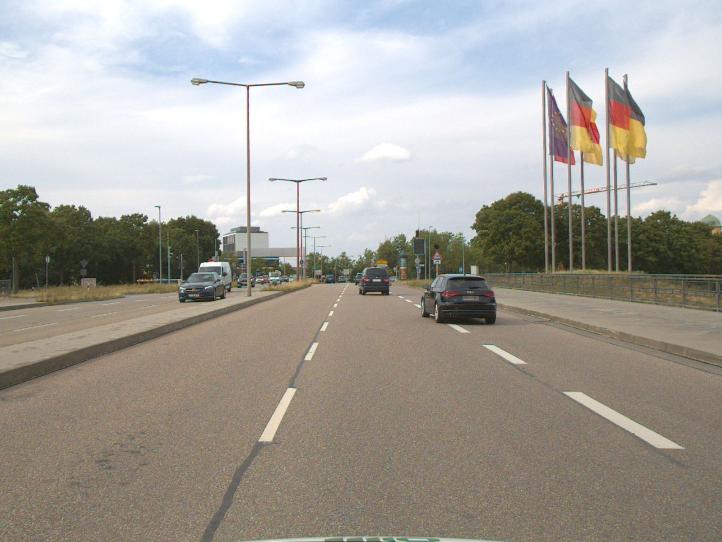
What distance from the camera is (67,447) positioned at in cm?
602

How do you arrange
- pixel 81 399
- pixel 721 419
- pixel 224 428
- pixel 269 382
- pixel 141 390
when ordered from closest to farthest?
pixel 224 428 < pixel 721 419 < pixel 81 399 < pixel 141 390 < pixel 269 382

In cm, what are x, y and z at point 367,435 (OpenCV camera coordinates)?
(6, 143, 666)

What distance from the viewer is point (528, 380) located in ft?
33.6

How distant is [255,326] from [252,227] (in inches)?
683

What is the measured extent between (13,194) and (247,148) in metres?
45.6

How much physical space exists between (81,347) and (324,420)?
6.10m

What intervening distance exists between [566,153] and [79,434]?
236ft

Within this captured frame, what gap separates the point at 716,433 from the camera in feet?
22.6

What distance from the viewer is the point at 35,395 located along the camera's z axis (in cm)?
837

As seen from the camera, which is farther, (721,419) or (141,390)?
(141,390)

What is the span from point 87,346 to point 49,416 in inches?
187

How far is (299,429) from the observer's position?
6.79m

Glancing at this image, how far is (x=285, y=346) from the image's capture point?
14.6m

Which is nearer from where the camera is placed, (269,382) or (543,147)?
(269,382)

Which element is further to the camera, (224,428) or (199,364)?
(199,364)

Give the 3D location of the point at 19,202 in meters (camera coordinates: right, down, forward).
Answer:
(-33.81, -6.46, 71.38)

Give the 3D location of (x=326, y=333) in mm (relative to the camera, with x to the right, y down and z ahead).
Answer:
(-838, 1440, 17609)

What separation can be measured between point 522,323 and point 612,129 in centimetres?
5474

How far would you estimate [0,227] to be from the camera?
68156mm

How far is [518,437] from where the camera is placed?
6.61 meters

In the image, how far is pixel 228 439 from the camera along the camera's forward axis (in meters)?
6.34

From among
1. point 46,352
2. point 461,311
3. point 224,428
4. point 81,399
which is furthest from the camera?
point 461,311
